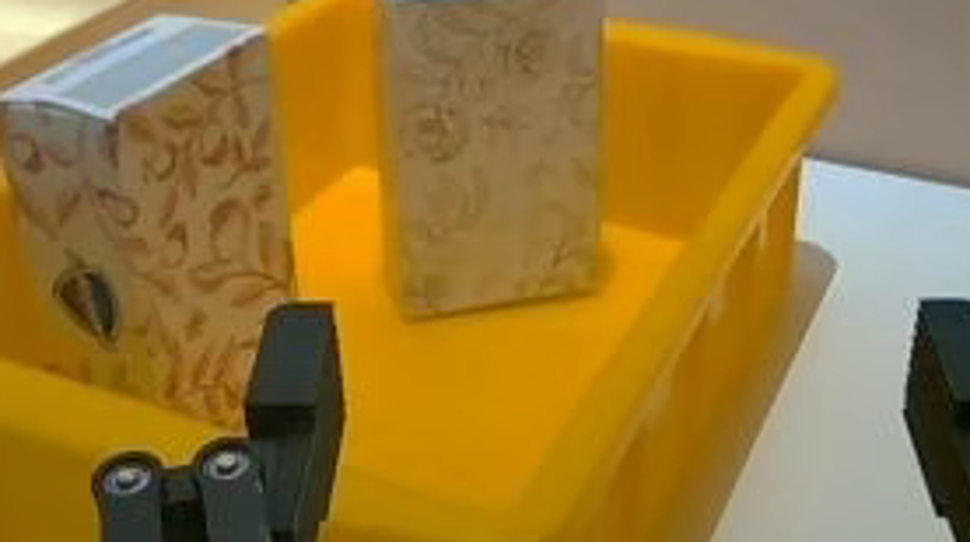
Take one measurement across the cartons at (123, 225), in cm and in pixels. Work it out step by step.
Actual size ≈ 6.5 cm
Opposite edges: (23, 236), (284, 209)
Size in pixels = √((284 − 23)² + (236 − 209)²) = 262 px
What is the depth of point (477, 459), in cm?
34.9
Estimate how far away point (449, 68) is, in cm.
38.1
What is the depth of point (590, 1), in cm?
38.7
